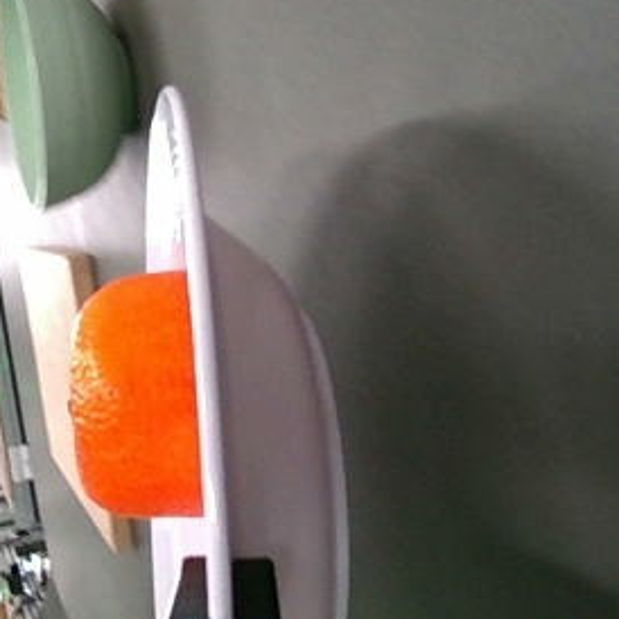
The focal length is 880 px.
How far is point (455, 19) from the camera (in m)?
0.205
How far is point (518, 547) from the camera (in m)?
0.212
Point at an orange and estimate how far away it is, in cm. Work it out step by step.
Position in the image: (132, 371)
Opposite edges: (124, 280), (141, 516)
Size in pixels = √((141 - 124)² + (516 - 280)²) = 237 px
Actual size ≈ 5.7 cm
Distance from the camera = focal length × actual size / size in pixels = 880 × 5.7 / 237 = 21.2 cm
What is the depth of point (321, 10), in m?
0.264
